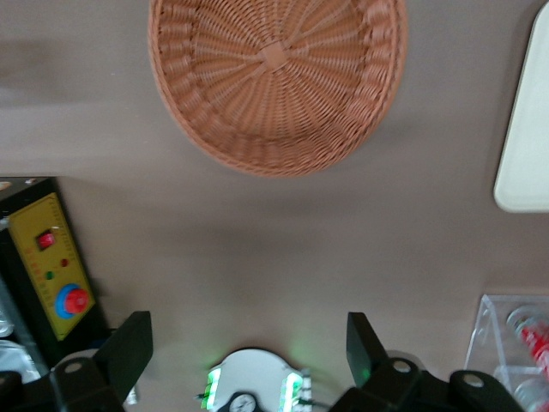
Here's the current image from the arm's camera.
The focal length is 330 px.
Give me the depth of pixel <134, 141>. 498 mm
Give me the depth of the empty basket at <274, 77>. 425 mm
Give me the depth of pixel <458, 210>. 487 mm
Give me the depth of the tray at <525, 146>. 435 mm
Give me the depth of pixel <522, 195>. 464 mm
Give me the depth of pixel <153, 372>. 728 mm
